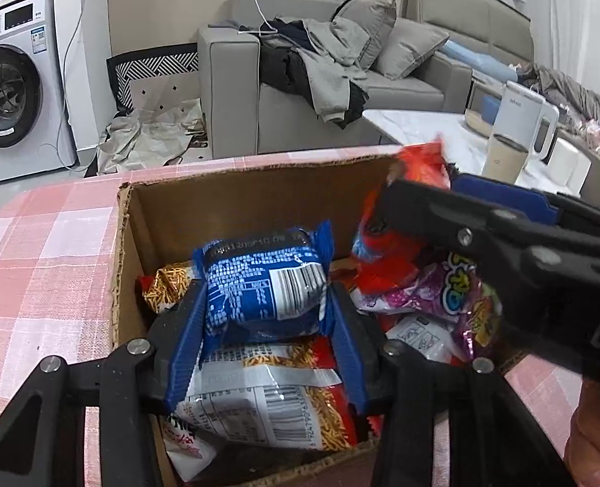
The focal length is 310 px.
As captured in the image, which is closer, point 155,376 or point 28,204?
point 155,376

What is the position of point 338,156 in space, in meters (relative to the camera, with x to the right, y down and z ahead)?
(0.056, -0.121, 0.416)

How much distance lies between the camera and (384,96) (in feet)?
3.995

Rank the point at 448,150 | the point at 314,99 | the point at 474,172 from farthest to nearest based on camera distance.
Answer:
the point at 314,99
the point at 448,150
the point at 474,172

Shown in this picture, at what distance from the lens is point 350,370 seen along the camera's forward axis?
8.1 cm

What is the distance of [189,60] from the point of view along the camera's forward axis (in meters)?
1.440

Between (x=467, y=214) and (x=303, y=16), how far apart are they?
1791 millimetres

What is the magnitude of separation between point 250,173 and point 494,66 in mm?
2148

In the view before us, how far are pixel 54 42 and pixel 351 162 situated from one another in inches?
54.29

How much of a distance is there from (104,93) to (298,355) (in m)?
1.632

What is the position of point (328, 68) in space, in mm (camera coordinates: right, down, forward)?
(129, -683, 1067)

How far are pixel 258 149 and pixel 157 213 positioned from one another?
3.694 ft

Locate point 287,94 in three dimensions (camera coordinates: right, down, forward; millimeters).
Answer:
(-41, -562, 1064)

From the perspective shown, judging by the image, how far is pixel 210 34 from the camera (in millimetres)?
1028

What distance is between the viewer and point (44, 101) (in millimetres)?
847

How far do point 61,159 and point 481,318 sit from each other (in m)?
1.536

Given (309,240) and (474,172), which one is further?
(474,172)

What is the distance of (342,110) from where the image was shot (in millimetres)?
1095

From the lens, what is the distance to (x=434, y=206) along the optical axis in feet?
0.332

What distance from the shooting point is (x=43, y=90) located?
814 millimetres

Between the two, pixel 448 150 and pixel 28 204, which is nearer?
pixel 28 204

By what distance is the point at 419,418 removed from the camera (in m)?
0.056

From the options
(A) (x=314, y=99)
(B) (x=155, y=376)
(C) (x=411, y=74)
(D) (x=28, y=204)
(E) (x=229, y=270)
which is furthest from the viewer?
(C) (x=411, y=74)
